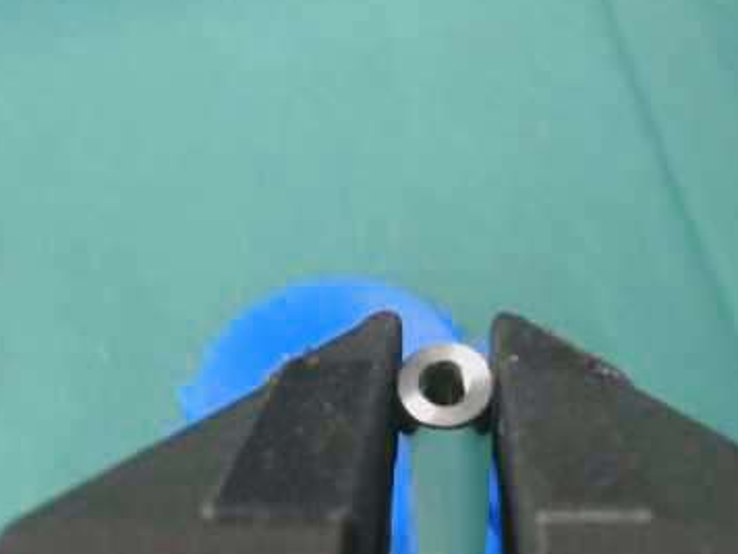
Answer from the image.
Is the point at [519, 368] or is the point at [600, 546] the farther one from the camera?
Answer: point at [519, 368]
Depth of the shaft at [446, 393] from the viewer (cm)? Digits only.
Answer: 14.3
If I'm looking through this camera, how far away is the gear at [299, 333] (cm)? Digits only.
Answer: 24.0
